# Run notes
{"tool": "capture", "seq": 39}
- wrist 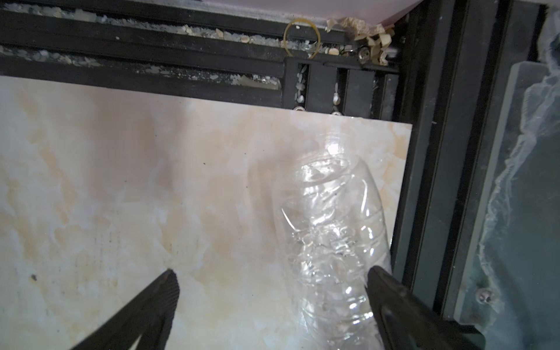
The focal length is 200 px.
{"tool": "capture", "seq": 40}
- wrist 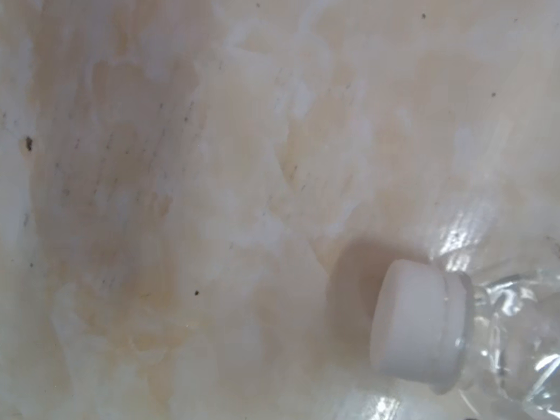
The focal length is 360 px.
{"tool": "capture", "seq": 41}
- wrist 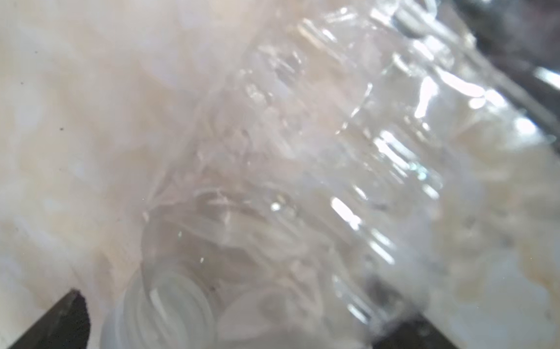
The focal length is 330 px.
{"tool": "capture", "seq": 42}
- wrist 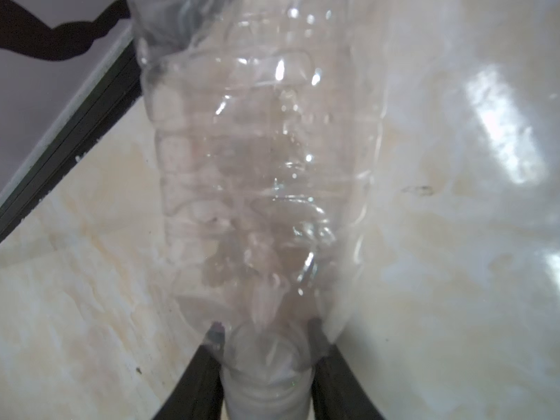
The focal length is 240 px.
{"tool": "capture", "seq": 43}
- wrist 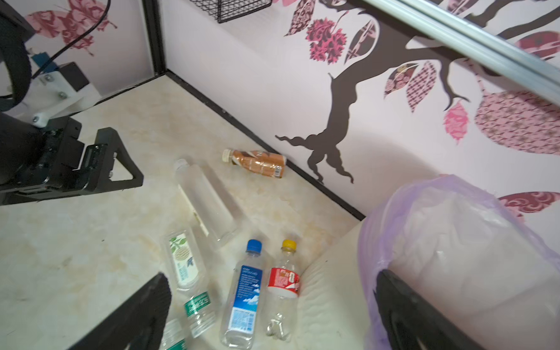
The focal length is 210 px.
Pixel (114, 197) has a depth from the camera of four hundred forty millimetres.
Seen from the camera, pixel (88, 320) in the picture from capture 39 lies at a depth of one hundred forty-two millimetres.
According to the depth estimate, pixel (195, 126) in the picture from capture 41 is ninety-nine millimetres from the camera.
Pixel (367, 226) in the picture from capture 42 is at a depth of eighty-four millimetres.
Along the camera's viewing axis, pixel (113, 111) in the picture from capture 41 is one hundred millimetres out.
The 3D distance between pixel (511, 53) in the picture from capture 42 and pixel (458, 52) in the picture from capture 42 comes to eleven millimetres.
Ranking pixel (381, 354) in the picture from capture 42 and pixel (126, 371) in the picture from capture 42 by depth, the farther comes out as pixel (126, 371) in the picture from capture 42.
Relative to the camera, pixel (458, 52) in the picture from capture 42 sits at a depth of sixty-six millimetres.
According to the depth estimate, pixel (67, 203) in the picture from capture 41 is one hundred twelve millimetres from the camera.
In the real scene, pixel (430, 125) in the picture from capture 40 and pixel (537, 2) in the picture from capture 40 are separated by forty-six millimetres, point to point.
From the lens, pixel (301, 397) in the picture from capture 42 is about seventy-four millimetres away.
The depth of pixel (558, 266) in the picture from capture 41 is one hundred millimetres.
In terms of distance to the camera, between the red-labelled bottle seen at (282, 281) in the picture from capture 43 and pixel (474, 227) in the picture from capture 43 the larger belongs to the red-labelled bottle seen at (282, 281) in the picture from capture 43.
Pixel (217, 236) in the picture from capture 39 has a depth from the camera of one hundred forty millimetres.
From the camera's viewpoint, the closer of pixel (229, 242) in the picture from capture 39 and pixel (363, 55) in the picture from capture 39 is pixel (229, 242) in the picture from capture 39.
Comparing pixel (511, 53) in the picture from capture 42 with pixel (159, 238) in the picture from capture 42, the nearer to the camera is pixel (511, 53) in the picture from capture 42.
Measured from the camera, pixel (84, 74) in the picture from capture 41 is ninety-eight millimetres away.
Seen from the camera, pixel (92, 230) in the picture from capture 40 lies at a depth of one hundred thirty millimetres.
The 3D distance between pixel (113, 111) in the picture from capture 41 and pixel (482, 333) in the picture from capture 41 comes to one hundred twenty-four millimetres.
